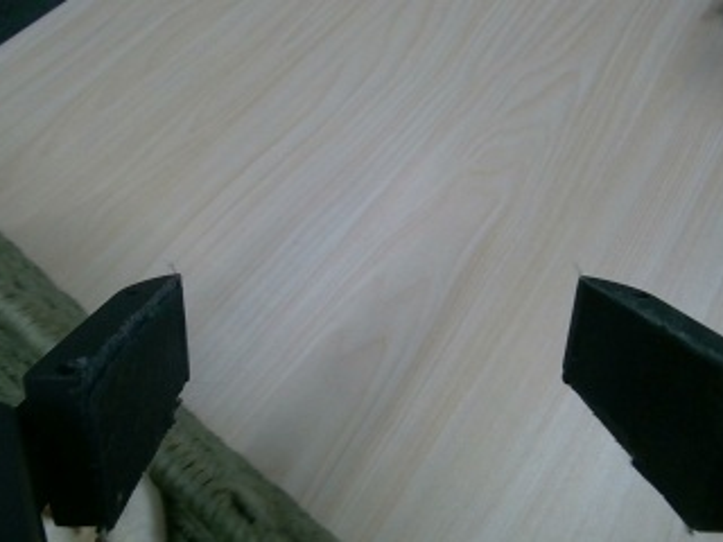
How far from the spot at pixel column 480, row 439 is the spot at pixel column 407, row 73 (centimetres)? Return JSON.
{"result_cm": 24.5}
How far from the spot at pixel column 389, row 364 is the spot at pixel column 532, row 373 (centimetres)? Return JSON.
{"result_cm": 7.2}
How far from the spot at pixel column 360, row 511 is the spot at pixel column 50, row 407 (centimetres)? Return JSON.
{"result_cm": 19.1}
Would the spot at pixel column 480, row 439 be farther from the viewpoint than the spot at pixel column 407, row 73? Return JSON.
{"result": false}
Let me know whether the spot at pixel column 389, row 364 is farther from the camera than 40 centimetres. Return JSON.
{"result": false}
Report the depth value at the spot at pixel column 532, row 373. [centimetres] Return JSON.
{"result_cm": 25.2}
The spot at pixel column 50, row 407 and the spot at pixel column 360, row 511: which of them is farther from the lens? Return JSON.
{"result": "spot at pixel column 360, row 511"}
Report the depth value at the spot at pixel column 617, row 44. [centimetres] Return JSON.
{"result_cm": 36.0}
